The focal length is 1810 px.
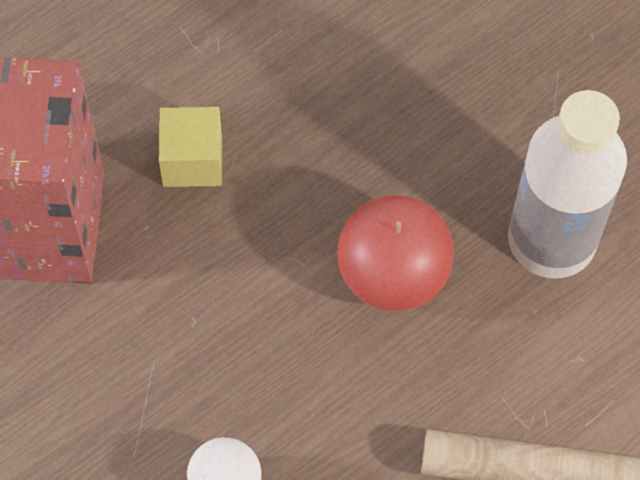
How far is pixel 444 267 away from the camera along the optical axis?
100.4cm

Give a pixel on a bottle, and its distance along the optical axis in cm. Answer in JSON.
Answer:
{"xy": [568, 187], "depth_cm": 94.7}

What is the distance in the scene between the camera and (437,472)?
3.225 feet

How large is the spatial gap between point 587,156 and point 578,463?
170mm

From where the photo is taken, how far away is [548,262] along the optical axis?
1.03m

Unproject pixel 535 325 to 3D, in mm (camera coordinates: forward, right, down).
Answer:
(1036, 123, 49)

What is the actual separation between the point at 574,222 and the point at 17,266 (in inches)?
12.35

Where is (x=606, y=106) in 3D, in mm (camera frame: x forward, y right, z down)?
(923, 146, -68)

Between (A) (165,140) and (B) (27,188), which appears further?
(A) (165,140)

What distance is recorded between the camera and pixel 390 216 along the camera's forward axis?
3.275ft

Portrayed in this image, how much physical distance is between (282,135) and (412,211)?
12.0 cm

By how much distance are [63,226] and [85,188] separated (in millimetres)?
35

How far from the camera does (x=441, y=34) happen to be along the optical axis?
1113 millimetres

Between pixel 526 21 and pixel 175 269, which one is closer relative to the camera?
pixel 175 269

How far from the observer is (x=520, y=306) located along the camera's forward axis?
104.1 cm

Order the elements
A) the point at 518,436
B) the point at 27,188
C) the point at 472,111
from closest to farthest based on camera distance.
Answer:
the point at 27,188 < the point at 518,436 < the point at 472,111

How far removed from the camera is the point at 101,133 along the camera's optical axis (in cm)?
108.4

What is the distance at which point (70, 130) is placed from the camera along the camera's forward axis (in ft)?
3.06
